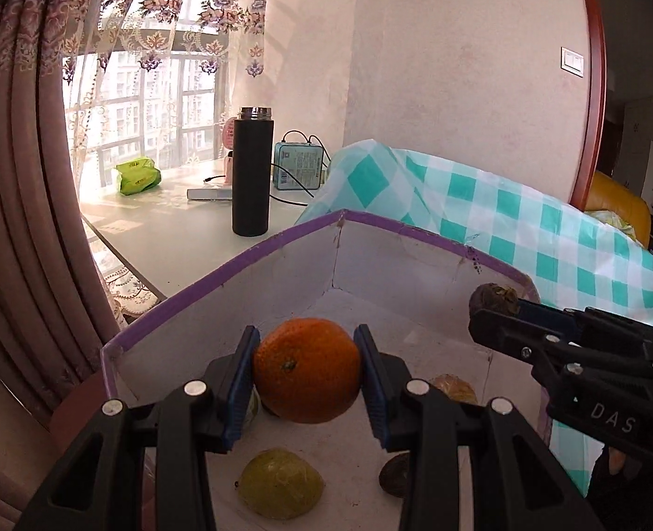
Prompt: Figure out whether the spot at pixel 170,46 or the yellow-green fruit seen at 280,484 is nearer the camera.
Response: the yellow-green fruit seen at 280,484

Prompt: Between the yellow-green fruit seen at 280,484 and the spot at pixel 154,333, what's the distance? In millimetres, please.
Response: around 139 mm

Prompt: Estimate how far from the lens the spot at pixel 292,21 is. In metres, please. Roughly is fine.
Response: around 0.74 m

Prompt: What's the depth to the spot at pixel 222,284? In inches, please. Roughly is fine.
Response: around 9 in

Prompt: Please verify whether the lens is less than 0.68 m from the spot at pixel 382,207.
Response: yes

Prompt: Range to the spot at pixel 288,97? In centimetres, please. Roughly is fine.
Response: around 89 cm

